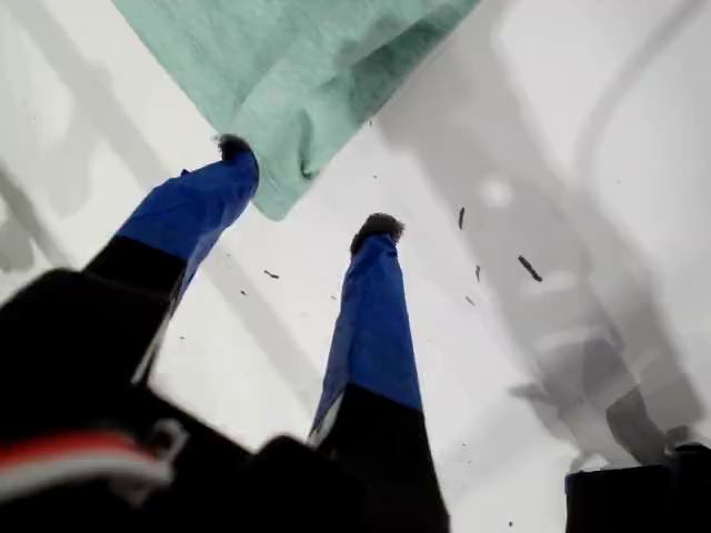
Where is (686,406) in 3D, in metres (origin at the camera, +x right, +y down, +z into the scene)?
(0.151, 0.064, 0.249)

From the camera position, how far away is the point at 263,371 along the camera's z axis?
14.79 inches

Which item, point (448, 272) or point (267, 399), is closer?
point (448, 272)

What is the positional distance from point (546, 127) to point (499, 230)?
0.168 feet

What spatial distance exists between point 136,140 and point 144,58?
5.3 centimetres

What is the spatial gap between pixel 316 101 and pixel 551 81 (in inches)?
4.16

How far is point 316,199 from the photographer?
298mm

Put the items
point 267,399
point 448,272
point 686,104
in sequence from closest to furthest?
point 686,104, point 448,272, point 267,399

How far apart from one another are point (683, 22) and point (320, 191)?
0.571ft

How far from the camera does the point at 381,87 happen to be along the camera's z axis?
24.8 centimetres

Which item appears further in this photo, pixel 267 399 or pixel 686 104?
pixel 267 399

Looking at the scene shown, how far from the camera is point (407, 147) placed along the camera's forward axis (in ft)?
0.86

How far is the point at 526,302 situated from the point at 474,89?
0.10 meters

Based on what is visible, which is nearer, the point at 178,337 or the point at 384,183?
the point at 384,183

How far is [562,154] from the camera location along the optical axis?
230mm

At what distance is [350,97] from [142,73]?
0.14 meters

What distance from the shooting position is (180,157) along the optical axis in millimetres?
330

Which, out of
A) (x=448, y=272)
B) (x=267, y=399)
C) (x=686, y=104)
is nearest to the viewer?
(x=686, y=104)

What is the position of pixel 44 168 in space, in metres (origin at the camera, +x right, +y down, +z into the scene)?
(-0.219, -0.070, 0.392)

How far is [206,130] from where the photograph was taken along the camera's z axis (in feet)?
1.03

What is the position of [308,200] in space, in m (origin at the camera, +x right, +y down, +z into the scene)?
(-0.024, -0.037, 0.301)

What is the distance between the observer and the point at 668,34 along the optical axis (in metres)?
0.20

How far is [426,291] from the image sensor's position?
0.29 meters
